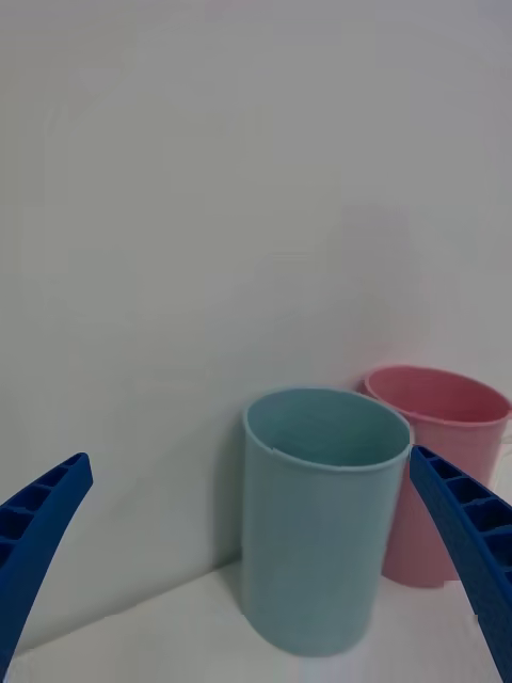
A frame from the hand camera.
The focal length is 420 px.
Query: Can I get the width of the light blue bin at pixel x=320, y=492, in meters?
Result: Close to 0.139 m.
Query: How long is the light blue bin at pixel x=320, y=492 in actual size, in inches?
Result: 10.4 in or so.
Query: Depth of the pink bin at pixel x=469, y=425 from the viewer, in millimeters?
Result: I'd estimate 423 mm.
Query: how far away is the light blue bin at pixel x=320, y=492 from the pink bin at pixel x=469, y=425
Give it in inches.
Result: Straight line: 7.2 in.
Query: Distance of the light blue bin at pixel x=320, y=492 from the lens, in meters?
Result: About 0.352 m from the camera.
